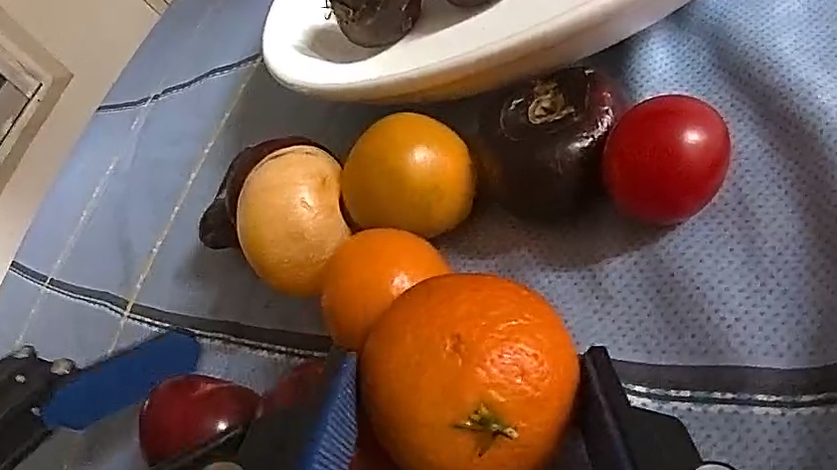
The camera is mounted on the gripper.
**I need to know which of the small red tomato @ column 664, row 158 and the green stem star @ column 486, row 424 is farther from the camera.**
The small red tomato

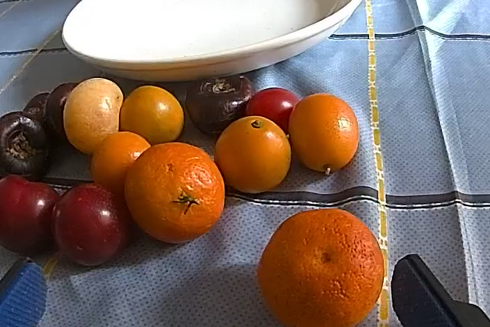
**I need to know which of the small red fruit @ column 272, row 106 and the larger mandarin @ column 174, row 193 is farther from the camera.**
The small red fruit

